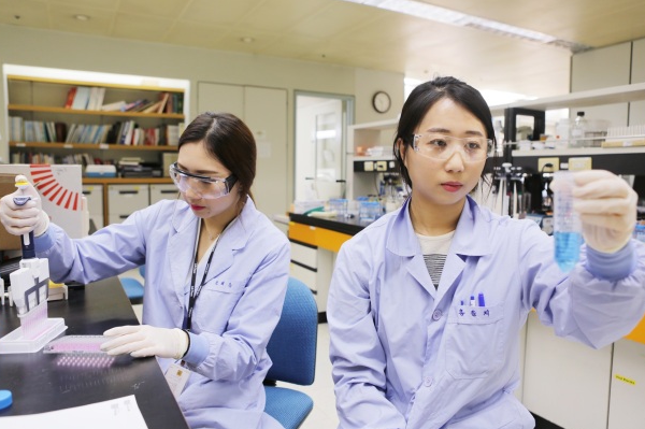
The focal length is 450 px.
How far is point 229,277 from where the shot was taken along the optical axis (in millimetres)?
1295

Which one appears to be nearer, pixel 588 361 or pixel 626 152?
pixel 588 361

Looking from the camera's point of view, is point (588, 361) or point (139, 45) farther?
point (139, 45)

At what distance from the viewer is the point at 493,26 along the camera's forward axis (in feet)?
16.1

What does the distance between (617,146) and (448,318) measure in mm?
1961

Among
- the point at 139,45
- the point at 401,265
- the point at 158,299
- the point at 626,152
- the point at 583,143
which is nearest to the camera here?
the point at 401,265

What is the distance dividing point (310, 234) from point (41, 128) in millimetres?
3595

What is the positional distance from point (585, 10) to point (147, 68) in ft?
15.8

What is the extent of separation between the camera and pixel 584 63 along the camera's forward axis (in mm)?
5901

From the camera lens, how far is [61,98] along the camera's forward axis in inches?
217

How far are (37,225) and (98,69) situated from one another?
15.5 feet

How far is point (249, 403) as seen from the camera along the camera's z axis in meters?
1.23

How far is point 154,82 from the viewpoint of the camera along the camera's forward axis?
234 inches

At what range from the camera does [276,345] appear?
1.42 meters

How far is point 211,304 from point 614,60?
625 cm

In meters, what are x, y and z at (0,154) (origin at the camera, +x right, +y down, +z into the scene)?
(-3.51, -0.66, 4.92)

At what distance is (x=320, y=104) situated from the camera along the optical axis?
7.68 m

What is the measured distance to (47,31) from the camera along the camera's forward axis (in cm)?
500

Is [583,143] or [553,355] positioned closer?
[553,355]

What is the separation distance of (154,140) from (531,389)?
199 inches

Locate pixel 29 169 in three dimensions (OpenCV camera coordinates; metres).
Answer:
(-1.10, -0.17, 1.69)

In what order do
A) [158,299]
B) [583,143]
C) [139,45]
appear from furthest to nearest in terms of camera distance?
1. [139,45]
2. [583,143]
3. [158,299]

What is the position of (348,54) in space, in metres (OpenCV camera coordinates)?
(0.35, -2.13, 5.99)
